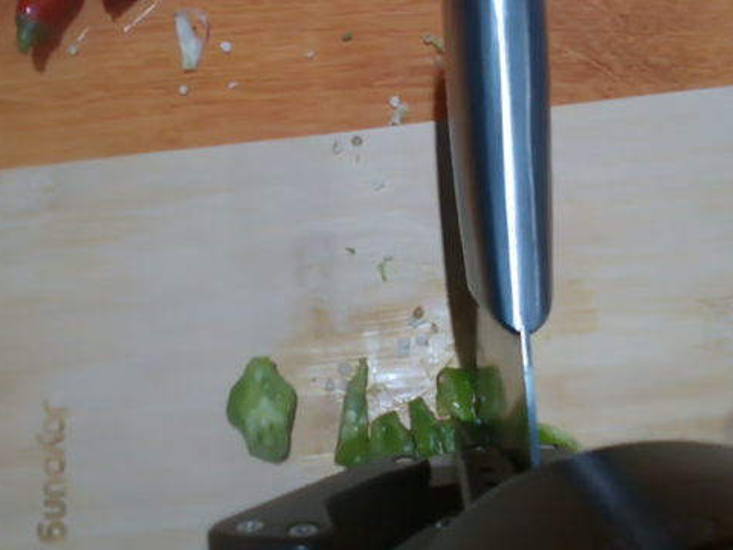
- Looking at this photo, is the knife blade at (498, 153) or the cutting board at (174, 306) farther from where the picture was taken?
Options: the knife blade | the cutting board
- the cutting board
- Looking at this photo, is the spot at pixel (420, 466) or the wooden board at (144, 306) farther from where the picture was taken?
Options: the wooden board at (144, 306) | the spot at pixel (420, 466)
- the wooden board at (144, 306)
